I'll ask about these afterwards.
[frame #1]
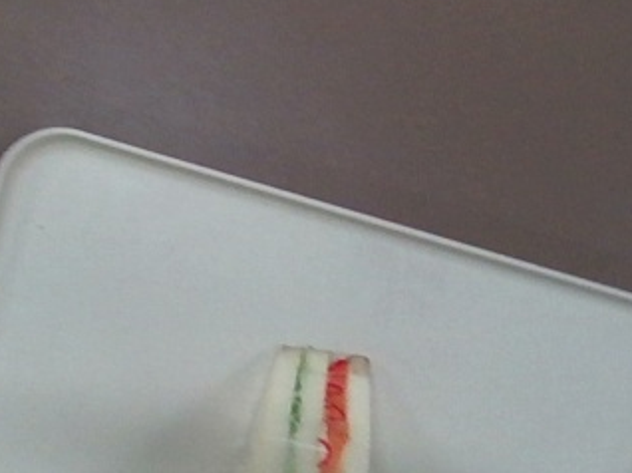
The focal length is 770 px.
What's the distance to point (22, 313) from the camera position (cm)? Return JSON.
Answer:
{"estimate_cm": 37.7}
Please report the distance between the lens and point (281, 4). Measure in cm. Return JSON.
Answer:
{"estimate_cm": 40.0}
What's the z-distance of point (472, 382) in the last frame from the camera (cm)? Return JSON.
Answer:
{"estimate_cm": 40.4}
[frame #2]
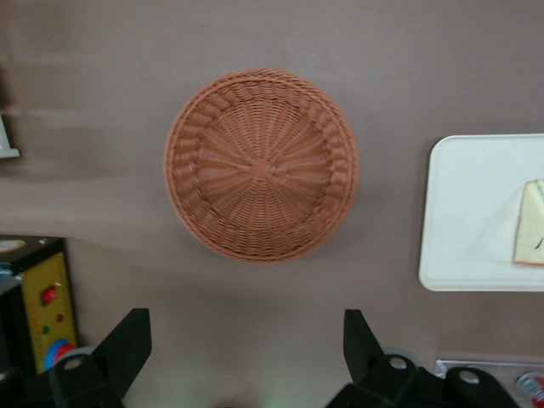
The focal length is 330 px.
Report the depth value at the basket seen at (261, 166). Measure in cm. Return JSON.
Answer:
{"estimate_cm": 53.3}
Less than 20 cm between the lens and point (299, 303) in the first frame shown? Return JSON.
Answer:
{"estimate": false}
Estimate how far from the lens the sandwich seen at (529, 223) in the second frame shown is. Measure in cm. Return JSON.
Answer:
{"estimate_cm": 54.3}
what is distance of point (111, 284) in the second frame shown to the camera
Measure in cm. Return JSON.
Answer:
{"estimate_cm": 62.1}
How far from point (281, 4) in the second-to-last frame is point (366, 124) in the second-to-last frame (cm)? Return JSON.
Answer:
{"estimate_cm": 7.4}
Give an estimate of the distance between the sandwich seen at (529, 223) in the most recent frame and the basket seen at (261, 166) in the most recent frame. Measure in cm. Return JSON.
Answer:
{"estimate_cm": 45.3}
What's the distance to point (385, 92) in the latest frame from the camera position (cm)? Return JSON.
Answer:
{"estimate_cm": 50.9}
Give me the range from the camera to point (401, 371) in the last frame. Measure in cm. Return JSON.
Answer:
{"estimate_cm": 9.9}
